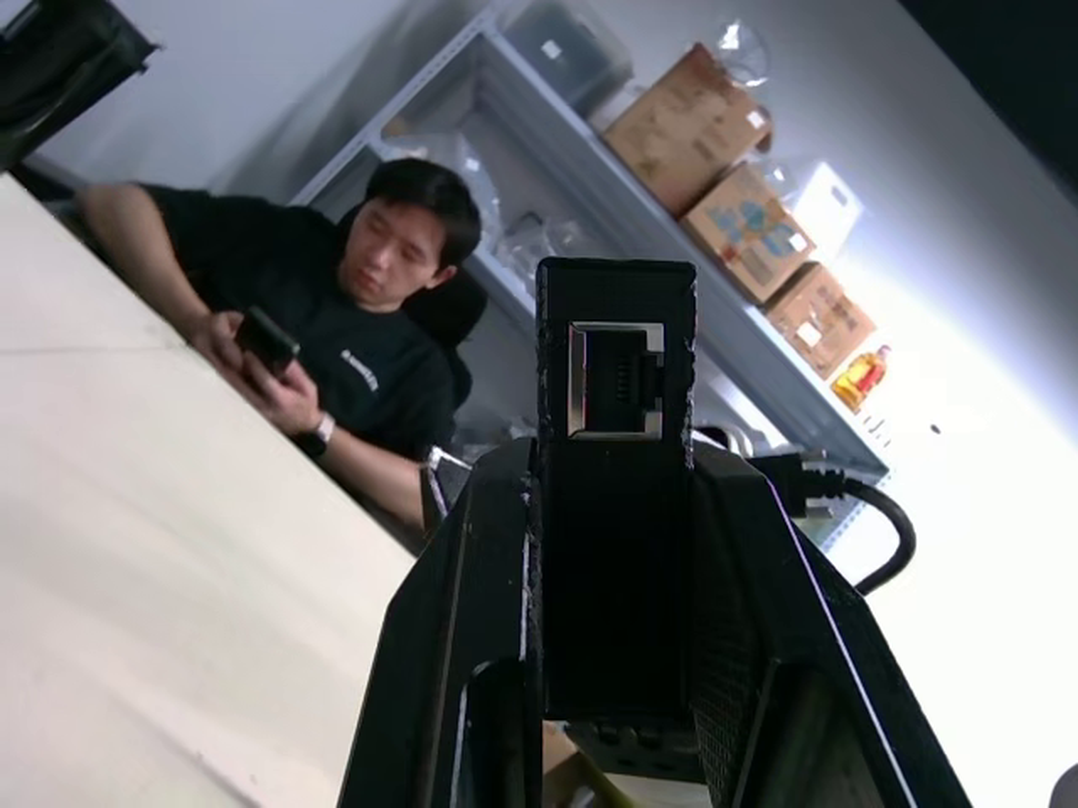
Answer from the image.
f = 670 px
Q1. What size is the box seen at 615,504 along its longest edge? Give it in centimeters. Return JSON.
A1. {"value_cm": 5.9}

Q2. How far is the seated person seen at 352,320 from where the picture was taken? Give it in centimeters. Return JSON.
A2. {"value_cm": 110.6}

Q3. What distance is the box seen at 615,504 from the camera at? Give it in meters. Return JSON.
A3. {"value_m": 0.084}

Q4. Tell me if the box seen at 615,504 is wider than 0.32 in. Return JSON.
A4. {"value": true}

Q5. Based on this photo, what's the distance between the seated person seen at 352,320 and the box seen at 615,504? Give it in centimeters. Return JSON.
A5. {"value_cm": 108.3}

